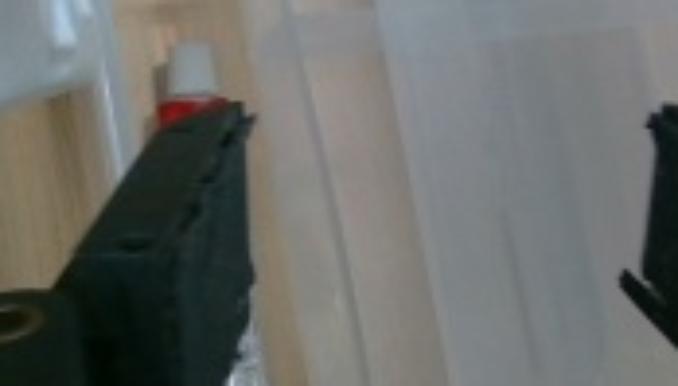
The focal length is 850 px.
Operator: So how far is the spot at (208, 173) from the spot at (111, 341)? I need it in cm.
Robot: 2.1 centimeters
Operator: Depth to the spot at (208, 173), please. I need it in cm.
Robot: 8.9 centimeters
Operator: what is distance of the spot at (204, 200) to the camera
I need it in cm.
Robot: 8.5 centimeters
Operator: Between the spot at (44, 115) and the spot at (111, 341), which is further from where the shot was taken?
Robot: the spot at (44, 115)
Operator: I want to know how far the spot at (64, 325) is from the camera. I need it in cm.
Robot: 6.9 centimeters
